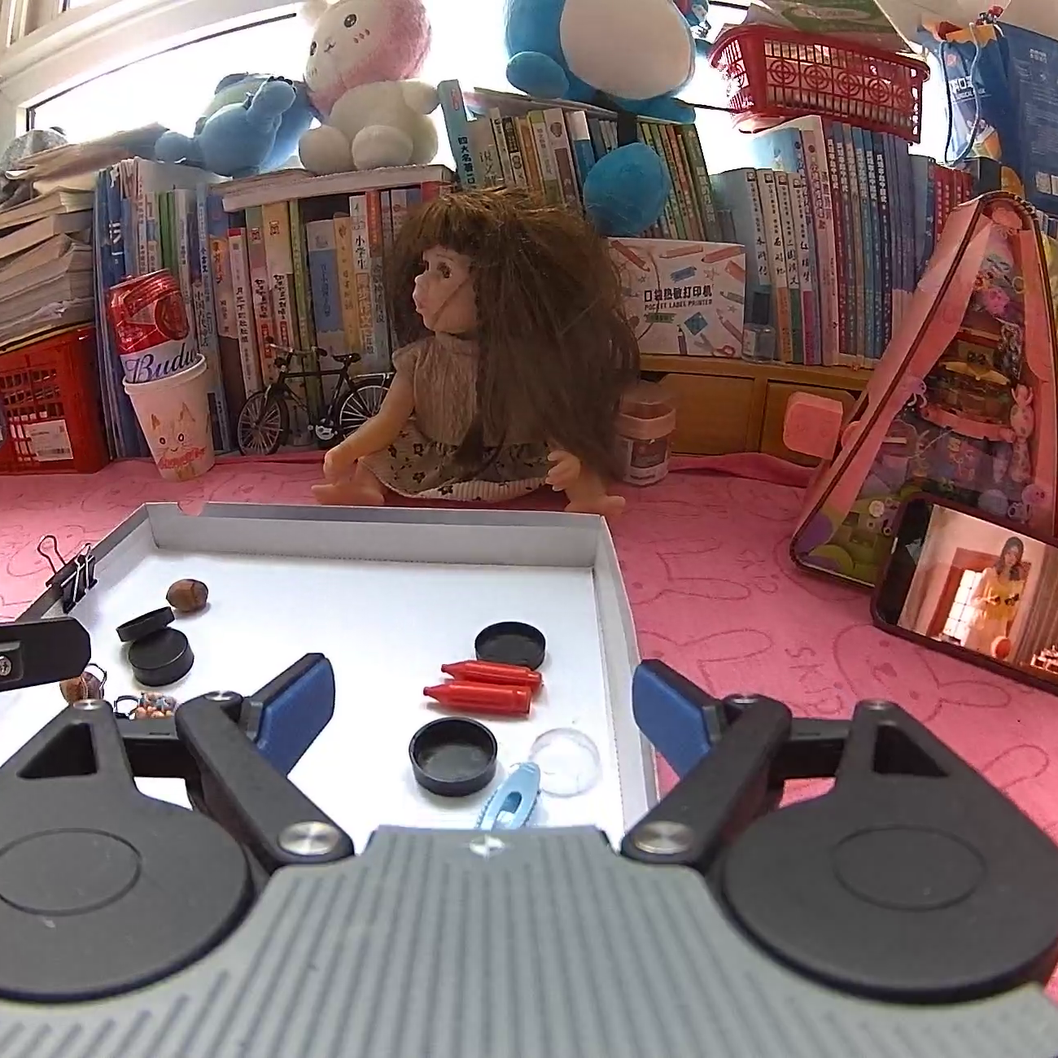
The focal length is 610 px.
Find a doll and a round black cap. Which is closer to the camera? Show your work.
Doll: pixel (521, 358), depth ≈ 36.8 cm
Round black cap: pixel (453, 751), depth ≈ 22.4 cm
Compare the depths: 22.4 < 36.8
Closer to the camera: round black cap
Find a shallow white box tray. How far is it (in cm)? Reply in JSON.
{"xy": [390, 592], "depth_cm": 33.0}
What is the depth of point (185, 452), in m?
0.48
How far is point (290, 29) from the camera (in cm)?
51.9
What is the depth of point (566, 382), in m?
0.37
